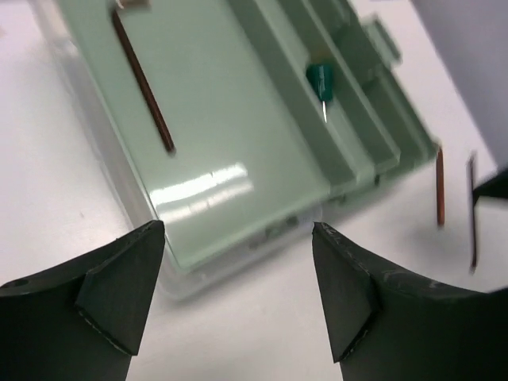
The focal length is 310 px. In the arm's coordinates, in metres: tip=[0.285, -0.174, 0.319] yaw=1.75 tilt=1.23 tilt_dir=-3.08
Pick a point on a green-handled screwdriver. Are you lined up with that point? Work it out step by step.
Green-handled screwdriver: at (321, 79)
Spot straight below the gripper: (205, 253)
Error right in the image ≈ 0.141 m
Error up in the image ≈ 0.225 m
Image right, in the arm's axes = (cos(yaw), sin(yaw)) = (cos(1.75), sin(1.75)) = (-0.178, 0.984)
Image up, in the arm's axes = (-sin(yaw), cos(yaw)) = (-0.984, -0.178)
Move = error right · image right + error up · image up = 0.141 · (-0.178, 0.984) + 0.225 · (-0.984, -0.178) = (-0.246, 0.099) m
Target = tip + move = (0.285, -0.174) + (-0.246, 0.099) = (0.039, -0.075) m
Distance to move = √((-0.246)² + 0.099²) = 0.265 m
Lined up (within 0.02 m)? 0.265 ≥ 0.02, so no
